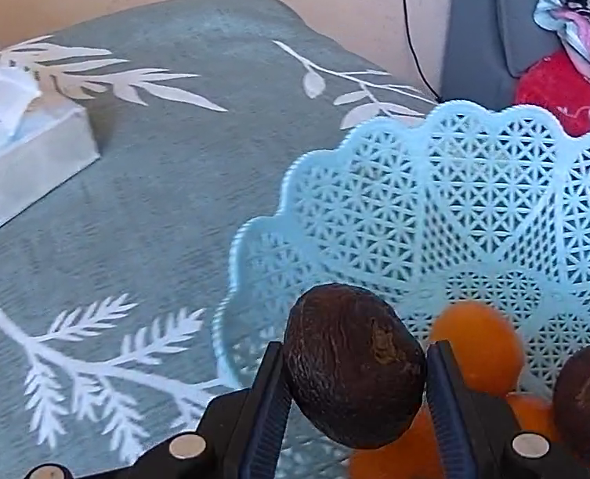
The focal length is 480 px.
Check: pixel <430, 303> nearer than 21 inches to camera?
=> yes
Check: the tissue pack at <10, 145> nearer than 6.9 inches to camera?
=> no
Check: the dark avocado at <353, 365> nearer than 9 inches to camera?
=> yes
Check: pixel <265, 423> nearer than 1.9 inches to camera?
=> no
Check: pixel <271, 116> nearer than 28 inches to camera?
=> yes
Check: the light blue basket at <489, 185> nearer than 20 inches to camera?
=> yes
